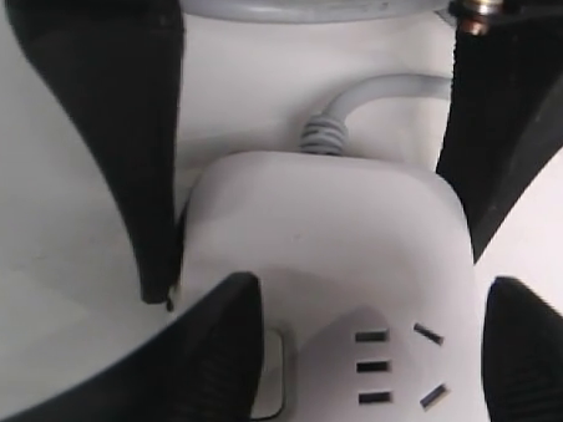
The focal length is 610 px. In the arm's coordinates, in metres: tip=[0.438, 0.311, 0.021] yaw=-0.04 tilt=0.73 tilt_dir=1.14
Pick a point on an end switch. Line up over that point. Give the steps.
End switch: pixel (272, 375)
Spot straight below the gripper: (346, 356)
Offset right in the image ~ -0.016 m
Offset up in the image ~ -0.004 m
Image right, in the arm's axes = (cos(yaw), sin(yaw)) = (cos(-0.04), sin(-0.04)) = (0.999, -0.040)
Image up, in the arm's axes = (-sin(yaw), cos(yaw)) = (0.040, 0.999)
Move = offset right * image right + offset up * image up = -0.016 * (0.999, -0.040) + (-0.004) * (0.040, 0.999) = (-0.016, -0.003) m
Target = tip + move = (0.438, 0.311) + (-0.016, -0.003) = (0.422, 0.308) m
Length of the move = sqrt((-0.016)**2 + (-0.003)**2) = 0.016 m
Lined up to begin with (within 0.02 m)? 0.016 < 0.02, so yes
